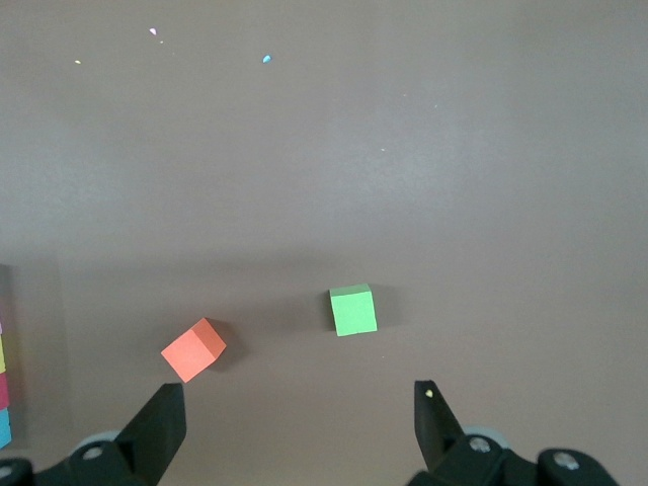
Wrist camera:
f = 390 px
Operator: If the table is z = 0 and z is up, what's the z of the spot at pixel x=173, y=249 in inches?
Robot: approx. 0.0 inches
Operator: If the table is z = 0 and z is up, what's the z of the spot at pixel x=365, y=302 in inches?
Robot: approx. 2.3 inches
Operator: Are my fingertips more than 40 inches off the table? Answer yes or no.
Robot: no
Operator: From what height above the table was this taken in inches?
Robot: approx. 24.0 inches
